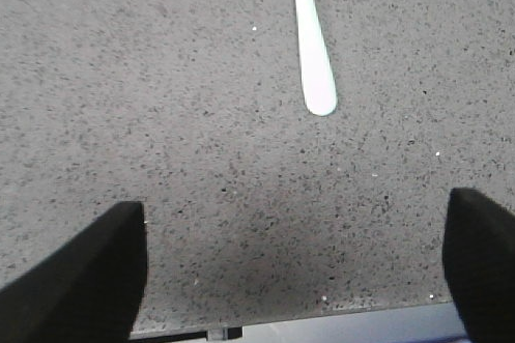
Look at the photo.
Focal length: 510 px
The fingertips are twenty centimetres off the table.
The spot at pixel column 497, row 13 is zero centimetres above the table.
